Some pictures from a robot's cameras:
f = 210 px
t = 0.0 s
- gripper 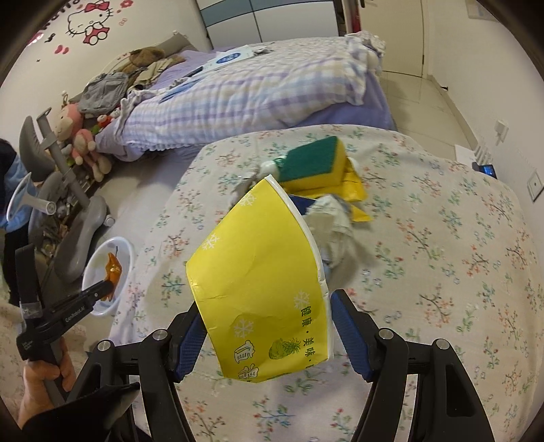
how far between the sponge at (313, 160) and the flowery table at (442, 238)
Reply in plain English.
approx 209 mm

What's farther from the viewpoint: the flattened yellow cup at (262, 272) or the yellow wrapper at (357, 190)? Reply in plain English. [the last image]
Farther: the yellow wrapper

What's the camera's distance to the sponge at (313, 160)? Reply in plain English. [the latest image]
It's roughly 237 mm from the lens.

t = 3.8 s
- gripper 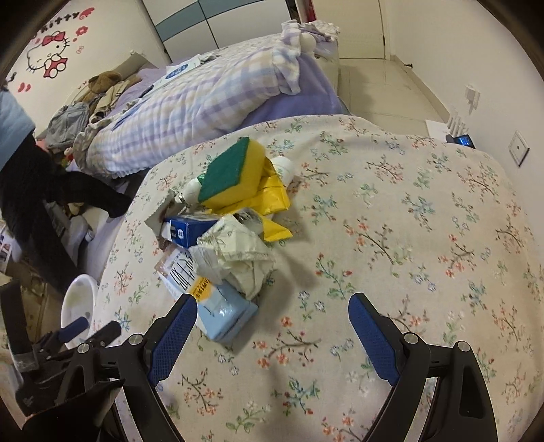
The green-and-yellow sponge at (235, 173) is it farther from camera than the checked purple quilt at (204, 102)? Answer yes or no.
No.

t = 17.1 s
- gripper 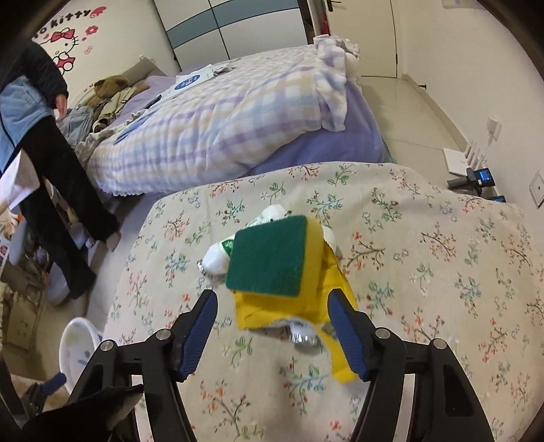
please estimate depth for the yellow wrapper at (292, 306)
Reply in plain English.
It's about 158 mm away.

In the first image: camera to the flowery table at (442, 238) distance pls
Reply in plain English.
It's about 222 mm away.

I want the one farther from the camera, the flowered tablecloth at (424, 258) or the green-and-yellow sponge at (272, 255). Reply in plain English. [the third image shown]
The flowered tablecloth is farther.

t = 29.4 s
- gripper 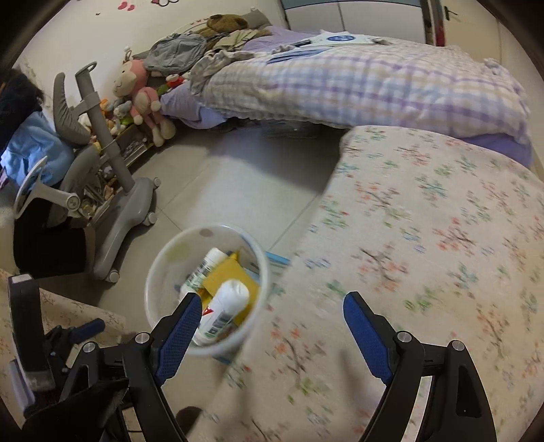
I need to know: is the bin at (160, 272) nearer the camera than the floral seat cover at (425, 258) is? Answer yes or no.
No.

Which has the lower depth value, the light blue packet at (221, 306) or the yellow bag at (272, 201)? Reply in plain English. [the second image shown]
It's the light blue packet.

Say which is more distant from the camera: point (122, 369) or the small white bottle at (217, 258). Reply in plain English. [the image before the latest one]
The small white bottle at (217, 258) is further away.

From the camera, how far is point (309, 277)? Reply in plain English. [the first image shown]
Roughly 106 mm from the viewpoint.

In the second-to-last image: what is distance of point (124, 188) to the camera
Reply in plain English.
552 mm, roughly.

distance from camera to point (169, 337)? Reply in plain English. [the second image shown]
It's roughly 76 mm from the lens.

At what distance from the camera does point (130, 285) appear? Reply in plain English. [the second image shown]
About 255 mm.

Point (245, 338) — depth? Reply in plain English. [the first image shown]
It's about 94 mm away.

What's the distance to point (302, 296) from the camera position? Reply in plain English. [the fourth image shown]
The depth is 197 mm.

